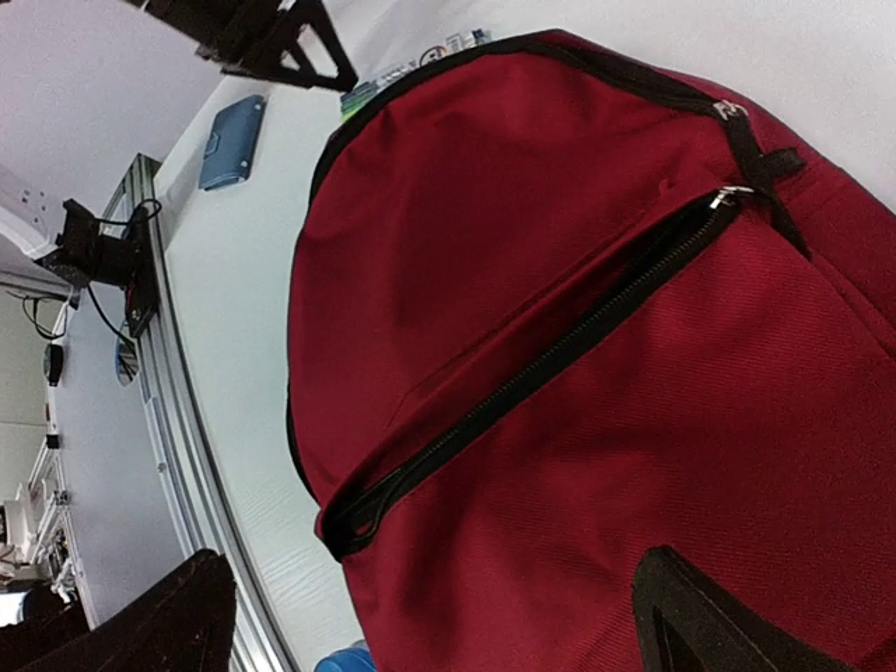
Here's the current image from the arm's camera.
[request] In which lateral direction, left or right, does the bag @ (592, 304) sit relative to the gripper?
a. left
b. right
[reply] b
[request] In which lateral direction, left or right, does the black zip @ (353, 518) sit relative to the gripper?
a. left
b. right
[reply] a
[request] To aim at the bag @ (592, 304), must I shift up or down in what my camera sees?
a. down
b. up
[reply] b
[request] How far forward, along the gripper's axis, is the black zip @ (353, 518) from the tips of the jaws?
a. 0.02 m
b. 0.11 m
c. 0.07 m
d. 0.04 m
[reply] c
[request] What's the forward offset of the bag @ (592, 304) from the fingertips along the tool axis?
a. 0.09 m
b. 0.05 m
[reply] a
